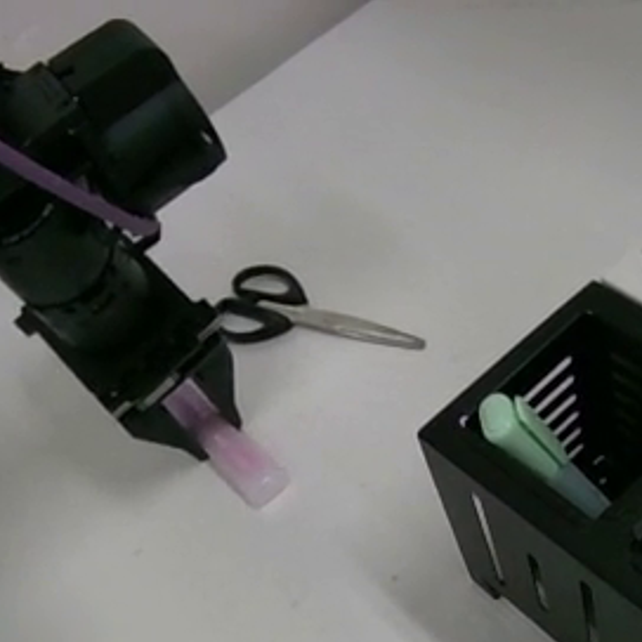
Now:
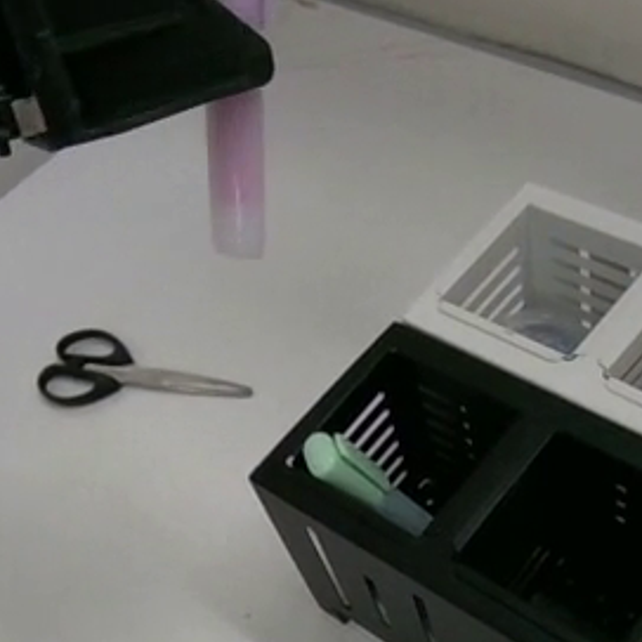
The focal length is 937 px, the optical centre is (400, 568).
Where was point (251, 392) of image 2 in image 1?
[424, 345]
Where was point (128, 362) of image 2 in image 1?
[302, 302]
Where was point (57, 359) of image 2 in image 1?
[232, 293]
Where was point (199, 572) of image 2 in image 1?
[350, 526]
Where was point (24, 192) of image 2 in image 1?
[219, 121]
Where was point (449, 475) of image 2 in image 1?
[632, 454]
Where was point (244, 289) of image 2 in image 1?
[429, 236]
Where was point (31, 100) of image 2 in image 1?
moved
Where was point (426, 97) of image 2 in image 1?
out of view
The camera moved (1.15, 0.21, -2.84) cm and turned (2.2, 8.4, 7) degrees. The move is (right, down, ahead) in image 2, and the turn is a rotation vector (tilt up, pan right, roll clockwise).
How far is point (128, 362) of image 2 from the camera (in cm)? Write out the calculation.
Same point in image 1: (302, 302)
Lens distortion: small
Corrected for the turn = (302, 302) rotated by (-2.2, -8.4, -7) degrees = (131, 356)
Shift in y = 356 − 362 = -6 px, too small to triangulate
Estimated depth ≈ 64.1 cm
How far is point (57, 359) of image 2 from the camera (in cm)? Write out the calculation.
Same point in image 1: (232, 293)
Lens distortion: small
Corrected for the turn = (232, 293) rotated by (-2.2, -8.4, -7) degrees = (56, 353)
Shift in y = 353 − 359 = -6 px, too small to triangulate
Estimated depth ≈ 66.0 cm
